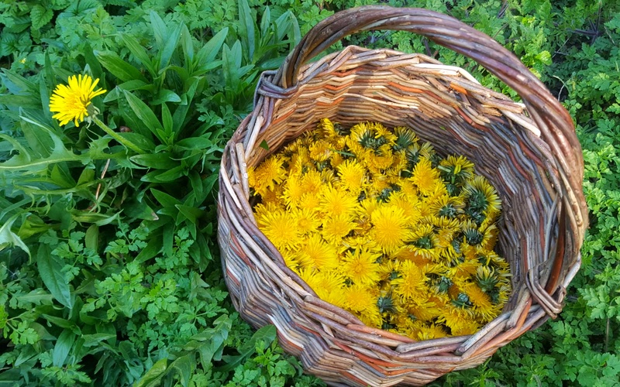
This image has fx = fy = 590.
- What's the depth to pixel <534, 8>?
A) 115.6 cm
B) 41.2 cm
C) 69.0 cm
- C
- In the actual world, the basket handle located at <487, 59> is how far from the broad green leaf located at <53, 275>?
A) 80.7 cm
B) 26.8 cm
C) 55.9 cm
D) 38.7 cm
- D
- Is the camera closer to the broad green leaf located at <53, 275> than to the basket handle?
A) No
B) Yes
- A
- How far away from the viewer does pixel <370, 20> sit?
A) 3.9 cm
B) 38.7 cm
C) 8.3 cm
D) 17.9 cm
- B
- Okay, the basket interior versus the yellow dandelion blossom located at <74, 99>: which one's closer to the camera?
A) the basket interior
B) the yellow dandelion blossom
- B
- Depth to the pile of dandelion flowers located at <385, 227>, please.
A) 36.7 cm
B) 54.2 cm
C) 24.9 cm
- B
